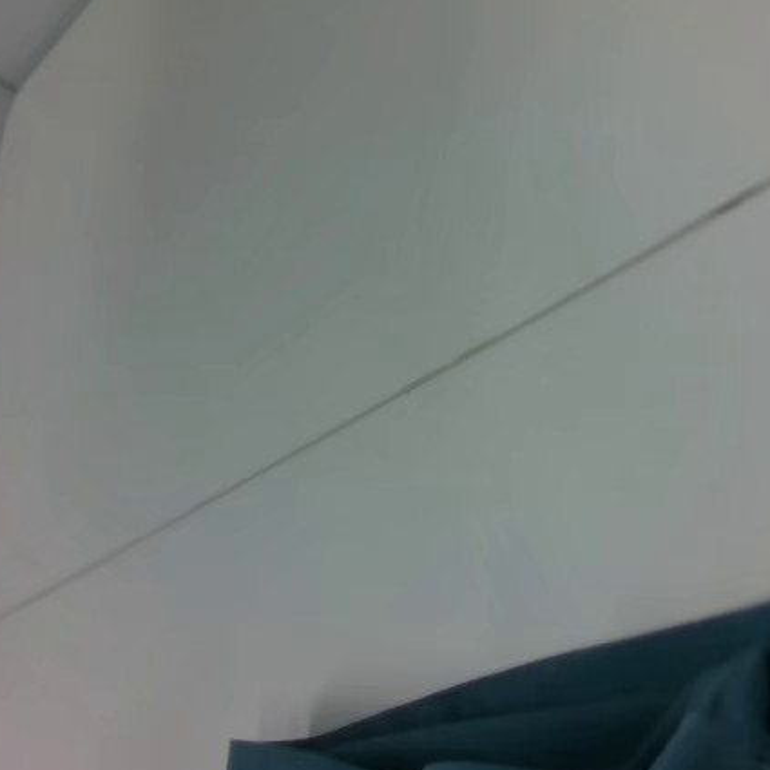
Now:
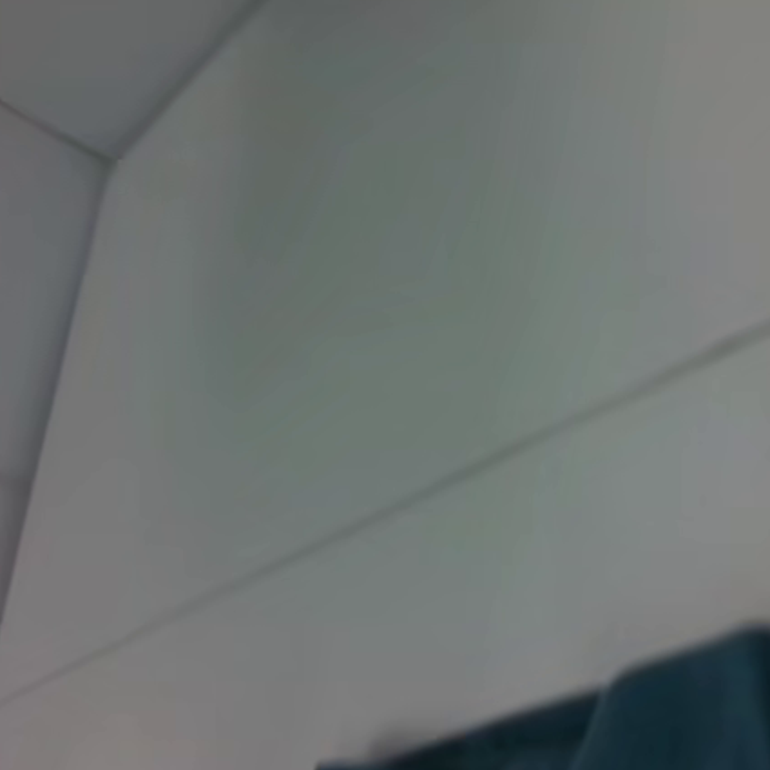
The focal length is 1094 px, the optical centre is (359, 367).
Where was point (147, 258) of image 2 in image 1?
[53, 188]
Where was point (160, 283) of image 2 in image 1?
[67, 214]
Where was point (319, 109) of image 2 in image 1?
[241, 13]
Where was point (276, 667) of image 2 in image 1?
[194, 629]
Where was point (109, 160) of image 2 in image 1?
[12, 86]
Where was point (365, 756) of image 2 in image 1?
[296, 729]
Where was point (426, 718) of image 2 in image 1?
[368, 683]
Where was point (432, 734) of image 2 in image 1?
[374, 702]
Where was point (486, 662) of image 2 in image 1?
[438, 616]
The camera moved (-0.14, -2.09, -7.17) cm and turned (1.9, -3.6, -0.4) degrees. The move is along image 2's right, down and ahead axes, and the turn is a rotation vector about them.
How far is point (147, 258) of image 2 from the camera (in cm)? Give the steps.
Match in image 1: (53, 188)
Lens distortion: small
Without the rotation = (53, 188) rotated by (-1.9, 3.6, 0.4) degrees = (128, 226)
Disparity in y = 226 - 258 = -32 px
Pixels from centre = 226 - 367 = -141 px
Depth = (focal length × move down - pixels from centre × move ahead) / disparity = (1094 × (-2.09) - (-141) × (-7.17)) / (-32) = (-2286.46 - 1010.97) / (-32) = -3297.43 / (-32) = 103.0 cm
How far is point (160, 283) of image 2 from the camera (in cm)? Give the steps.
Match in image 1: (67, 214)
Lens distortion: small
Without the rotation = (67, 214) rotated by (-1.9, 3.6, 0.4) degrees = (141, 251)
Disparity in y = 251 - 283 = -32 px
Pixels from centre = 251 - 367 = -116 px
Depth = (focal length × move down - pixels from centre × move ahead) / disparity = (1094 × (-2.09) - (-116) × (-7.17)) / (-32) = (-2286.46 - 831.72) / (-32) = -3118.18 / (-32) = 97.4 cm
